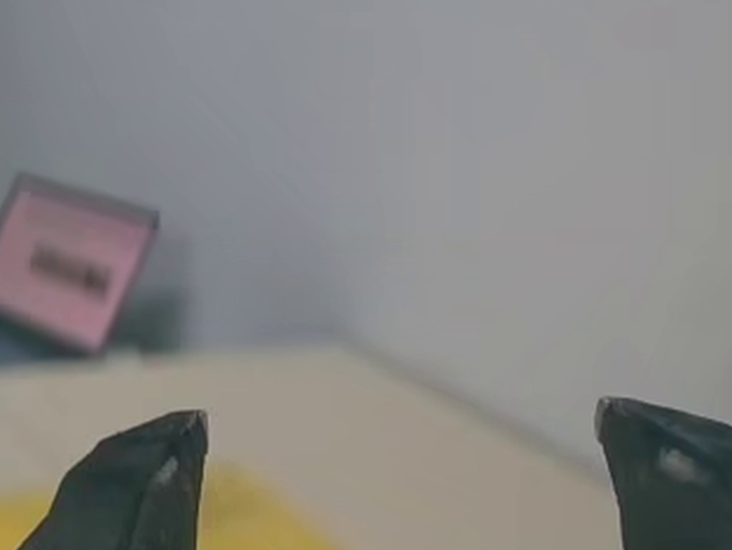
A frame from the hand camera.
Query: Depth to the point at 143,530, please. (in centimetres) Format: JSON
Result: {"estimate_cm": 7.0}
Query: Straight-line distance, the point at 136,502 to the point at 122,502, in centimetres? Format: JSON
Result: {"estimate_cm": 0.1}
Query: Calculate the distance from the point at 653,497 to the point at 143,530. (in centimetres) Format: JSON
Result: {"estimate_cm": 4.7}
Query: Determine whether the point at 653,497 is located at a distance greater than 10 cm from the camera. Format: JSON
Result: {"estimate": false}
Query: What's the camera depth reading for the point at 122,502, in centimetres? Format: JSON
Result: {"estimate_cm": 7.3}
Query: What is the depth value of the point at 136,502, in centimetres? Format: JSON
Result: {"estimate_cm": 7.3}
